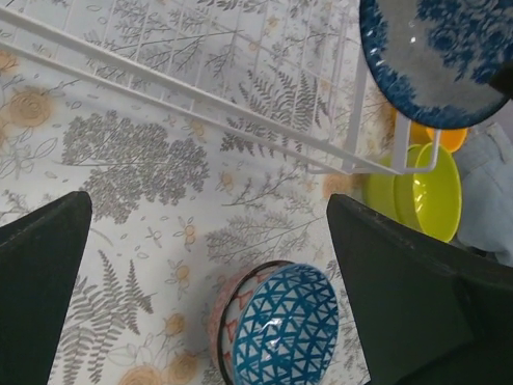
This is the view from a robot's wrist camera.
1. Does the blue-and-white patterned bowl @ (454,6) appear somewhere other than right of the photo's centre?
no
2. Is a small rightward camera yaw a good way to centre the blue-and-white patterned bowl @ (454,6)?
yes
